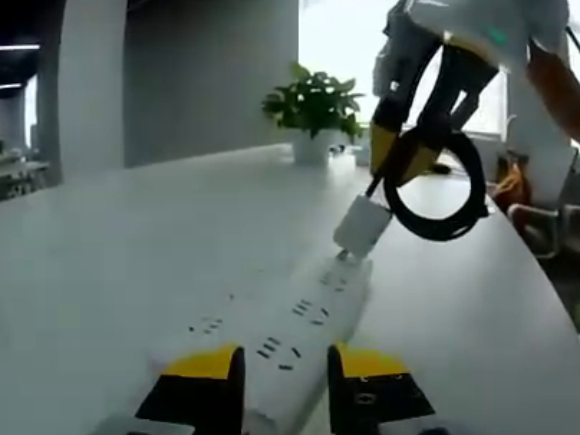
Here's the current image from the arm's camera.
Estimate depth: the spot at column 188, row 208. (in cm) 50.8 cm
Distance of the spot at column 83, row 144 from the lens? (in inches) 95.6 in
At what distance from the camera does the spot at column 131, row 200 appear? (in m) 0.557 m
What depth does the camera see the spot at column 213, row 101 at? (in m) 2.686 m
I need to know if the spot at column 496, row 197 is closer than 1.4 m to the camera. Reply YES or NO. YES
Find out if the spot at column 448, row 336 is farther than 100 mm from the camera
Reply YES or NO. YES
